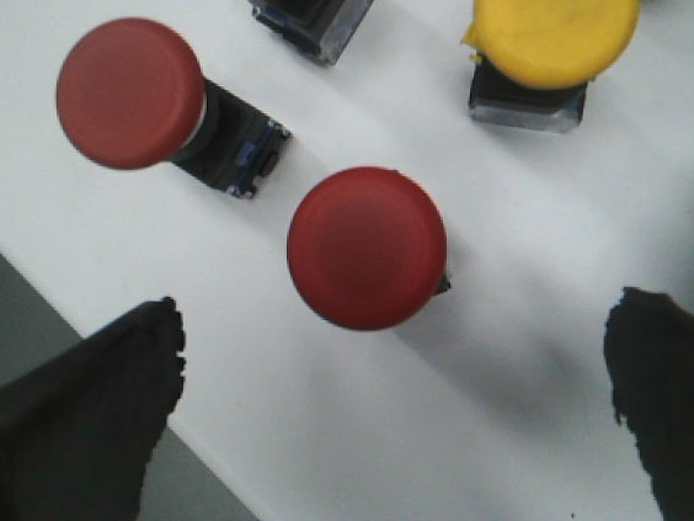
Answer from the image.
sensor-to-white desk seen at [529, 336] distance: 20.4 cm
depth reading for the red button seen at [366, 246]: 13.9 cm
width across the red button seen at [366, 246]: 3.8 cm
the yellow button seen at [556, 6] camera depth: 14.0 cm
